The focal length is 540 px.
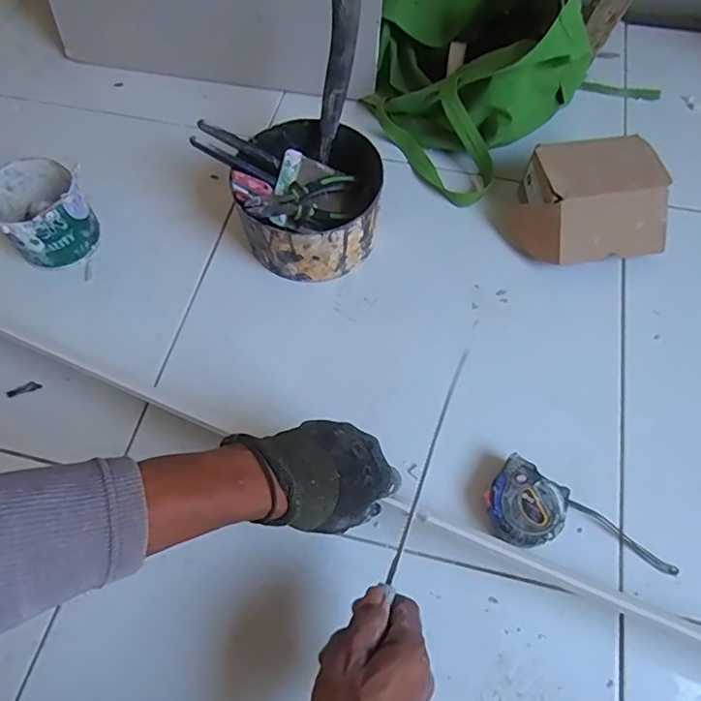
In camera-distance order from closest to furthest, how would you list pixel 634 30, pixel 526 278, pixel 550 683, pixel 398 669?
pixel 398 669 < pixel 550 683 < pixel 526 278 < pixel 634 30

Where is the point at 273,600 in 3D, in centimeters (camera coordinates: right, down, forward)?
(-7.1, 23.0, 49.8)

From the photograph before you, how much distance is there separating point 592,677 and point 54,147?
0.908m

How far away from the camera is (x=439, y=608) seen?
1.620 ft

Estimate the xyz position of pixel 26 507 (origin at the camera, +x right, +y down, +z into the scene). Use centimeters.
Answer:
(-17.1, 8.3, 28.7)

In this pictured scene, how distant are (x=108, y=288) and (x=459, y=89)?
0.491 meters

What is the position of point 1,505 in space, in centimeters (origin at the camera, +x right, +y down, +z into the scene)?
(-18.0, 8.0, 28.1)

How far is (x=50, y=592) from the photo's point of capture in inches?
11.57

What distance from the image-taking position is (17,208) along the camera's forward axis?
2.175 feet

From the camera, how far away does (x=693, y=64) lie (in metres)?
0.833

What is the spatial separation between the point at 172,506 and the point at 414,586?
26.5 cm

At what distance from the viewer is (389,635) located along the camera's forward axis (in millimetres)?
388

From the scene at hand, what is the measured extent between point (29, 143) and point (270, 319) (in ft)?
1.510

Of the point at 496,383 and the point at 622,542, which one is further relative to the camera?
the point at 496,383

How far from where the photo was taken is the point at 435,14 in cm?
74.7

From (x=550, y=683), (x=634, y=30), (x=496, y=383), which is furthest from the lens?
(x=634, y=30)

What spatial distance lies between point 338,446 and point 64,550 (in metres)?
0.195

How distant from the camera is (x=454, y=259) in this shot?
2.197 feet

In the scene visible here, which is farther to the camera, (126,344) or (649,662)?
(126,344)

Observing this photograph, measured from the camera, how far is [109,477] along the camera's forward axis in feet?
1.049

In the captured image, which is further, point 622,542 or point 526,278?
point 526,278

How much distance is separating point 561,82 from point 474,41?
0.158 meters

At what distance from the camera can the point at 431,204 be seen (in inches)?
27.72
